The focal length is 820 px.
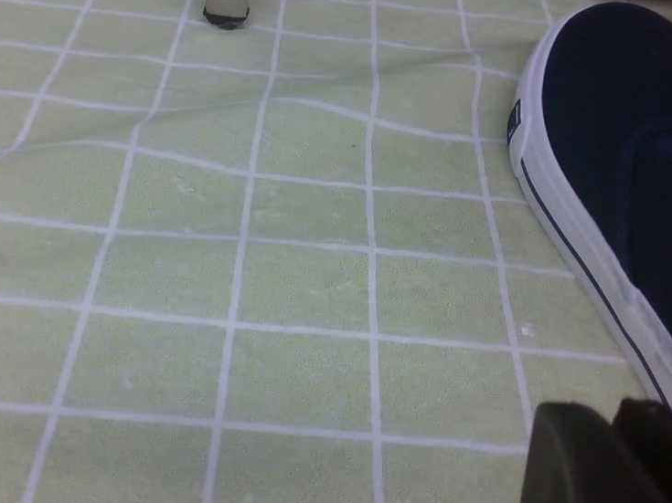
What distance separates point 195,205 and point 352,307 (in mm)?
75

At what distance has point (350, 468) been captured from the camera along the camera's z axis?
0.24 meters

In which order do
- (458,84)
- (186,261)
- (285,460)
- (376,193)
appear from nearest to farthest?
1. (285,460)
2. (186,261)
3. (376,193)
4. (458,84)

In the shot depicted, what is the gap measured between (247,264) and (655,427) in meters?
0.20

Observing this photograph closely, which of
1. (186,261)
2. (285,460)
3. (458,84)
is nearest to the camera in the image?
(285,460)

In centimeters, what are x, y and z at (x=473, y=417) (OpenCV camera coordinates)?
(4.3, 5.2, 26.0)

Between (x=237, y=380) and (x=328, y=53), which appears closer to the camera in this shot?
(x=237, y=380)

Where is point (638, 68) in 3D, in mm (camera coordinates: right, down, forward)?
(117, -71, 331)

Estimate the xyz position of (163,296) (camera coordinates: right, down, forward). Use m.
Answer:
(-0.059, 0.015, 0.278)

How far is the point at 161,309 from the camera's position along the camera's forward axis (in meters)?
0.27

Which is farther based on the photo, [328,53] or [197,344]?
[328,53]

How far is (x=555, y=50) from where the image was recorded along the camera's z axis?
0.36 meters

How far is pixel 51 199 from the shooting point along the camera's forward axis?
0.996 feet

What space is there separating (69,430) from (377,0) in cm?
30.5

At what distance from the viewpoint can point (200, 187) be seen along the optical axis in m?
0.32

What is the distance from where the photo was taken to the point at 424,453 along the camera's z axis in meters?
0.25

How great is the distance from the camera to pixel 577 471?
0.10 metres

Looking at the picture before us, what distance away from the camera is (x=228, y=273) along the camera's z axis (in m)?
0.29

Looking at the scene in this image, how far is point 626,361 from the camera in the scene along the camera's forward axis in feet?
0.94

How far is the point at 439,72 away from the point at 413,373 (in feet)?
0.61

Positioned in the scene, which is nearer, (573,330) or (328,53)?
(573,330)

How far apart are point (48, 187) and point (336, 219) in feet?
0.36

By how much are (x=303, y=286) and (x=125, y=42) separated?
0.17 meters
